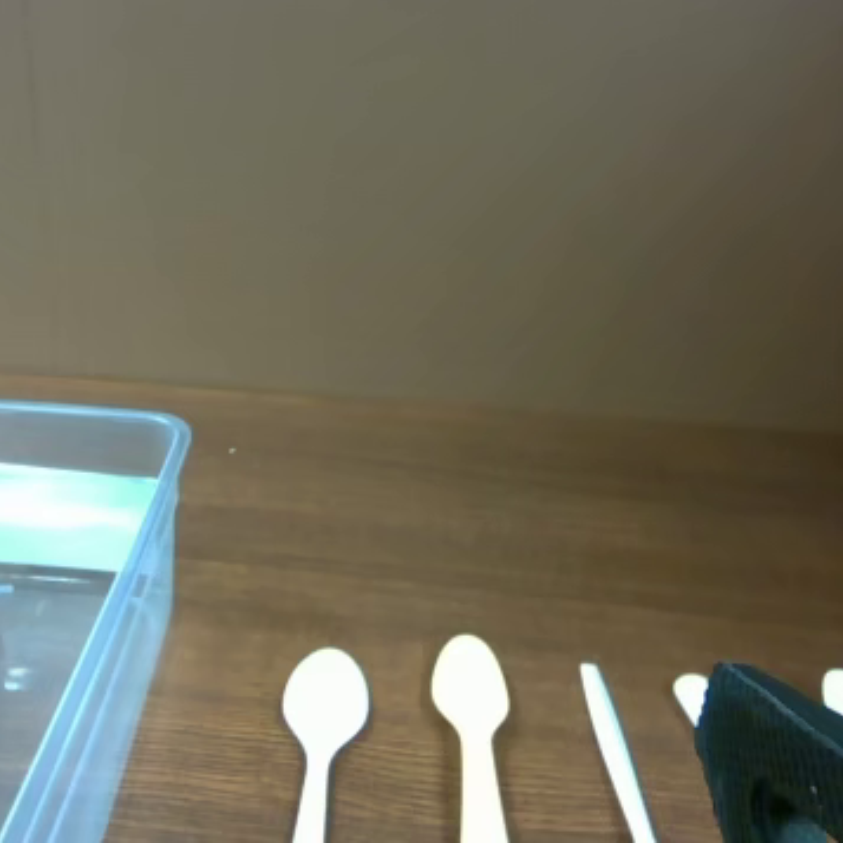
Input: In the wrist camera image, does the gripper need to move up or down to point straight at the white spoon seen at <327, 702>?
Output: To aim directly at the white spoon seen at <327, 702>, the end effector must shift, in its own camera frame, down.
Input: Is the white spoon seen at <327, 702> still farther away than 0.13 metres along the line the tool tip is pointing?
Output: Yes.
